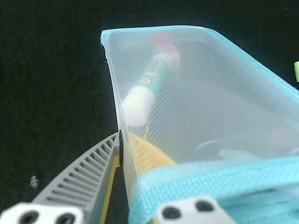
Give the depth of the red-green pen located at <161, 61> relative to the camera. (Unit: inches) 9.2in
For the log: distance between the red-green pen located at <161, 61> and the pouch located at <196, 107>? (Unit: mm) 67mm
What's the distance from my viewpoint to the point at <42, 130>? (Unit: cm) 22.0cm
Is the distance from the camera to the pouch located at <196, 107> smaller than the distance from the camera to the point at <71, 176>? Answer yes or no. no
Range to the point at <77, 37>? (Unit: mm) 237mm
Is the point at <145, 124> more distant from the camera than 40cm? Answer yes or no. no
